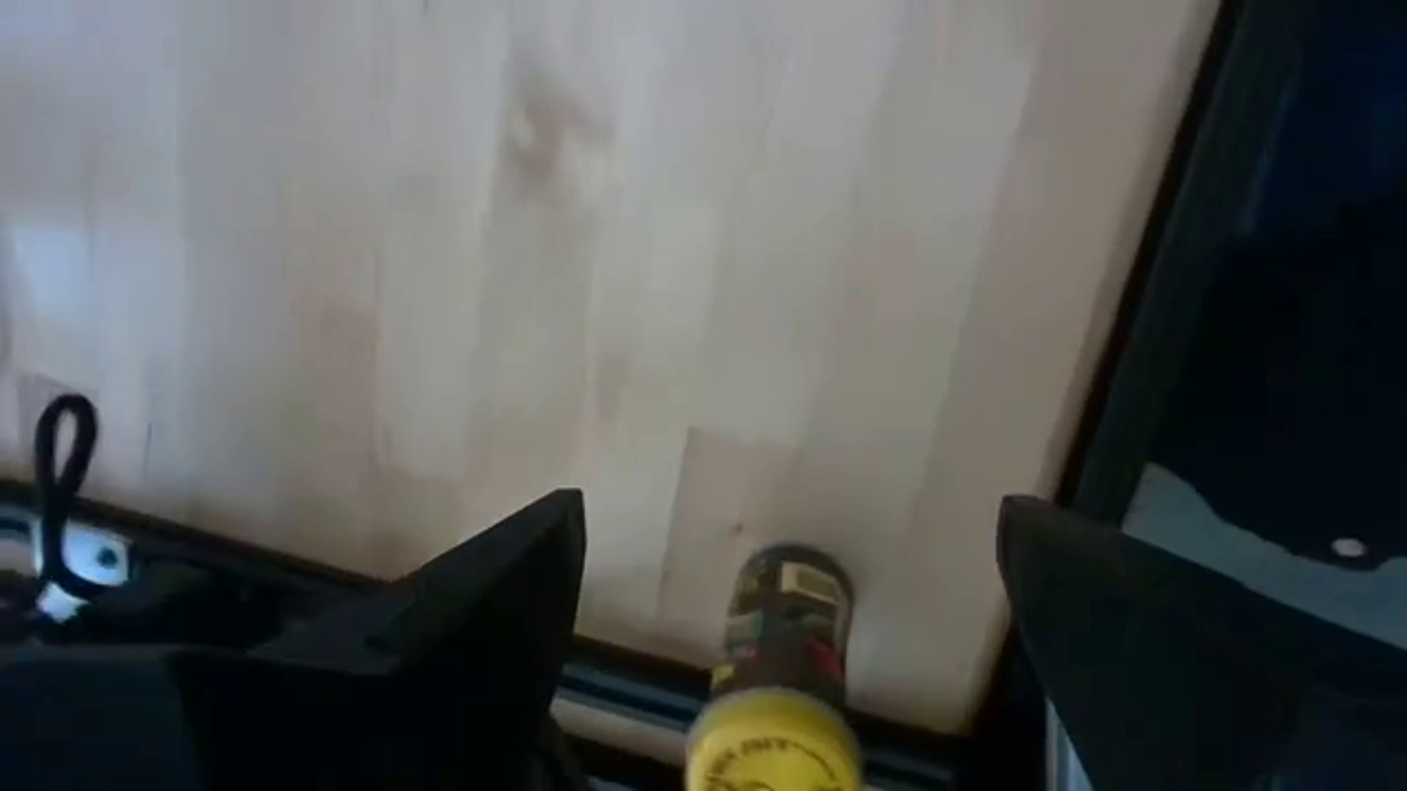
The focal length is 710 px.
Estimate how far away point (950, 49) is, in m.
0.246
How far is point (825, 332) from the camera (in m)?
0.277
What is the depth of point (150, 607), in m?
0.306
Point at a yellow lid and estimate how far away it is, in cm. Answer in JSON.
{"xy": [770, 737], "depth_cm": 19.3}
